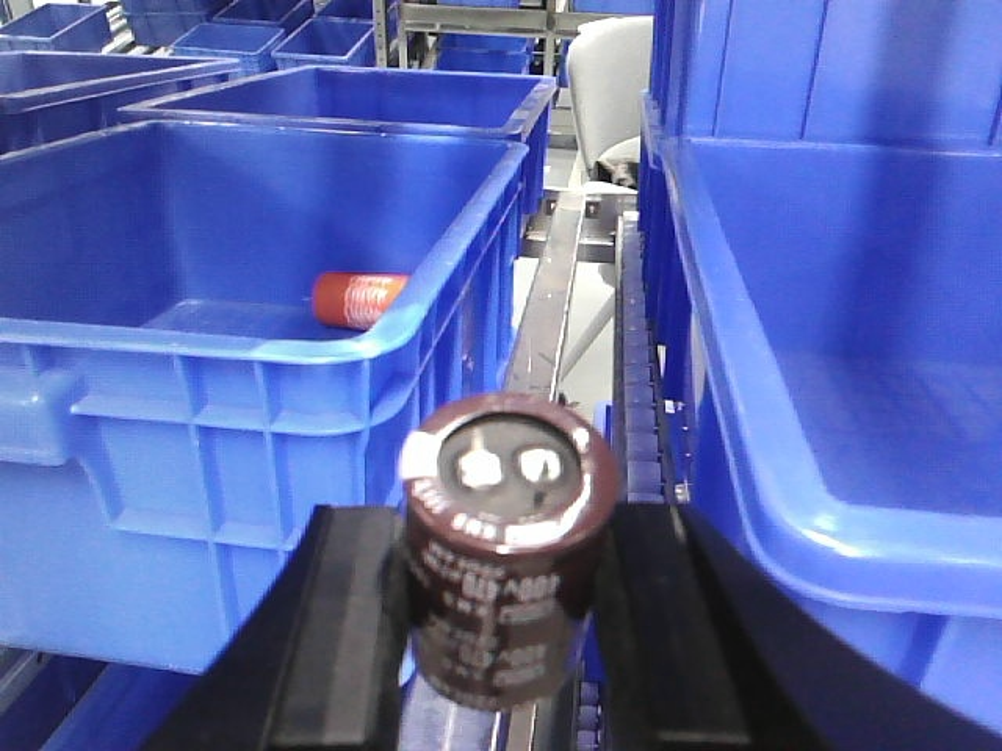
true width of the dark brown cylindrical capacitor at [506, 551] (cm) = 2.4
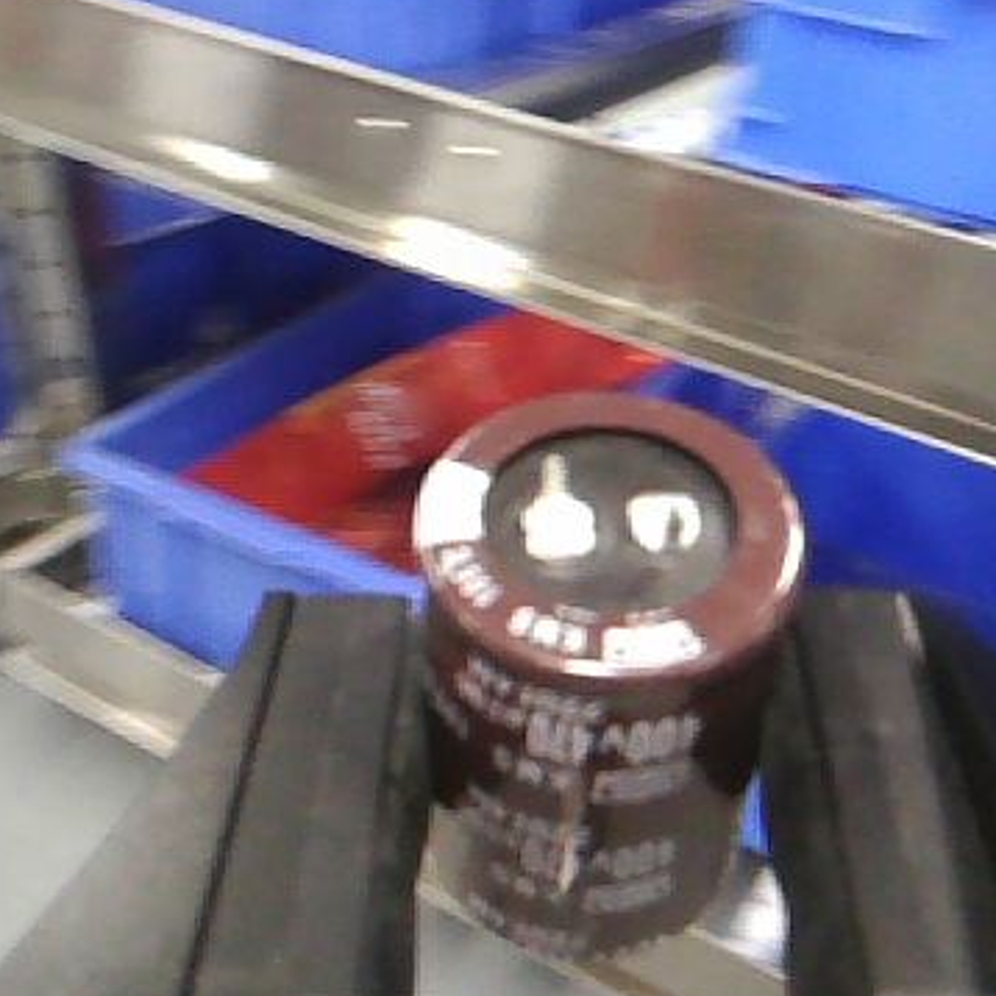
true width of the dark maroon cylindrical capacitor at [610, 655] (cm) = 2.7
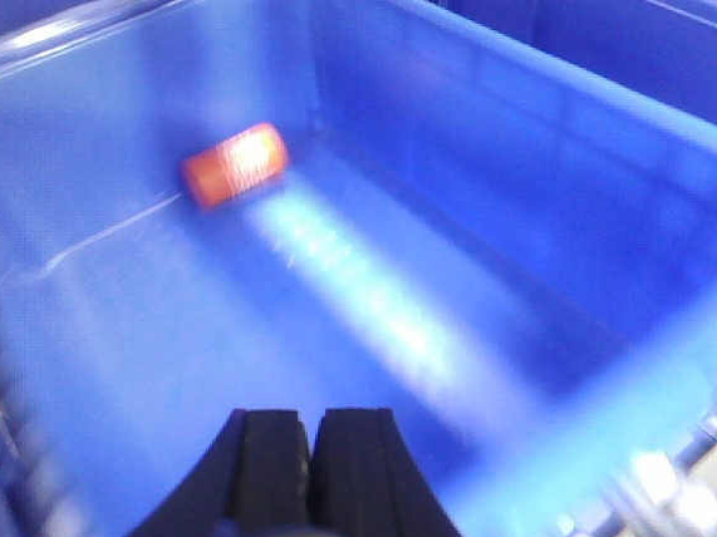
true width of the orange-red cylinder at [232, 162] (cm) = 4.8
